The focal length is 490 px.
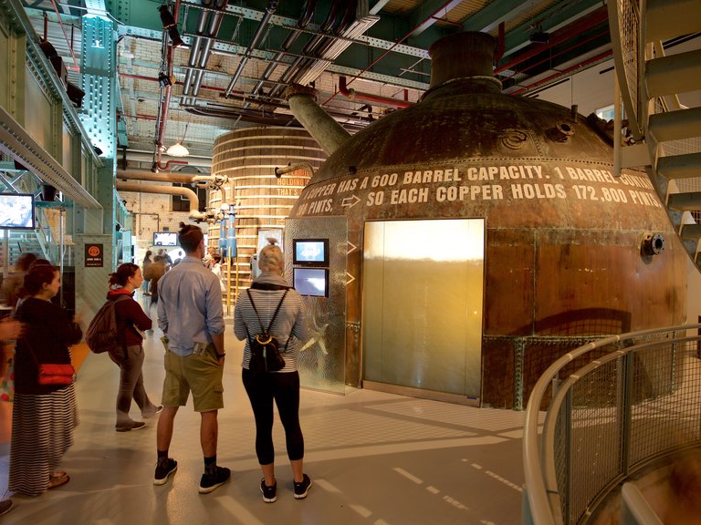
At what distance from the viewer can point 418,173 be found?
6.51 m

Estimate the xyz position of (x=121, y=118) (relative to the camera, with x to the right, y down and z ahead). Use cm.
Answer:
(-818, -514, 1700)

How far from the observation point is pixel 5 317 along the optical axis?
3.54m

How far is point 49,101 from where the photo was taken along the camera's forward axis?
5.70 metres

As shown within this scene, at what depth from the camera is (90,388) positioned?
643cm

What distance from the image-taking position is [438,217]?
616 centimetres

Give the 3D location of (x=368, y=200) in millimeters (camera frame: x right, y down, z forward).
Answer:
(238, -858, 6669)

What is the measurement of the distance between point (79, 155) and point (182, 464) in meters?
6.02

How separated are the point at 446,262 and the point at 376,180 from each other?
4.85ft

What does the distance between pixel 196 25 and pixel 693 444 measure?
10.8 m

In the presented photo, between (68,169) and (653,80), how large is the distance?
7.29 metres

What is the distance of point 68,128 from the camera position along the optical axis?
23.4 feet

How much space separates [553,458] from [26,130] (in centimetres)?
491

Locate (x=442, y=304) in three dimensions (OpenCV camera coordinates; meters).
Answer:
(1.21, 0.56, 6.49)

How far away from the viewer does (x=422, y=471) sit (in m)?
4.33

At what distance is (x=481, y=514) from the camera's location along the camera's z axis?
3.65 m

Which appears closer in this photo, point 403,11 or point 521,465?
point 521,465

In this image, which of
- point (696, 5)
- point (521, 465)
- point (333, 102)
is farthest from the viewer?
point (333, 102)

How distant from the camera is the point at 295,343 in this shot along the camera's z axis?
3.70 metres

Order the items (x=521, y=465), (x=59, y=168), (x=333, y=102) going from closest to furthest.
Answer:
(x=521, y=465)
(x=59, y=168)
(x=333, y=102)

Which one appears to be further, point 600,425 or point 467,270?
point 467,270

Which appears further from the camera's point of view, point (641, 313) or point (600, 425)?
point (641, 313)

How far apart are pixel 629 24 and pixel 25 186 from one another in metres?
13.6
